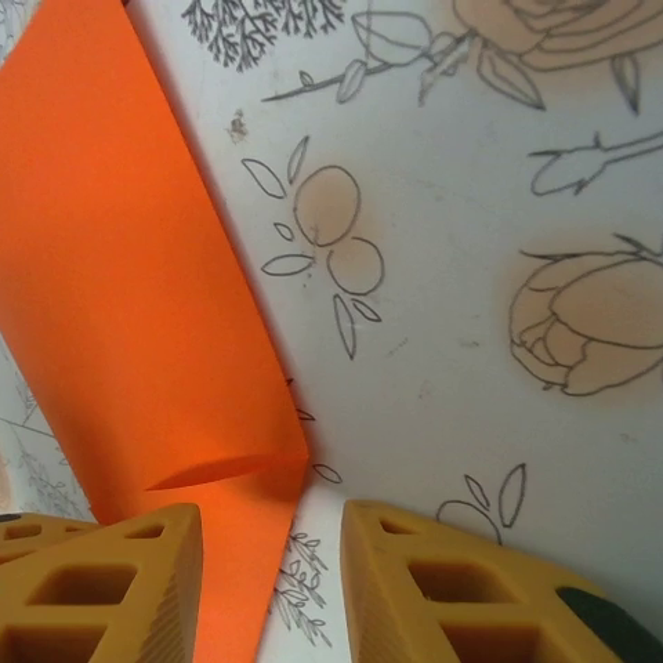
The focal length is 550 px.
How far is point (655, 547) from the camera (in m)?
0.06
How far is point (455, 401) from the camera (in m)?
0.07
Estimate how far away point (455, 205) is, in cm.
6.9
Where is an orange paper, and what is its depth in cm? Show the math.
Location: (69, 192)
Edge pixels: (8, 58), (266, 610)
Size in the image = sqrt((266 - 8)^2 + (610 - 58)^2) = 609 px
Real size ≈ 14.1 cm
Depth = focal length * real size / size in the image = 550 * 14.1 / 609 = 12.7 cm
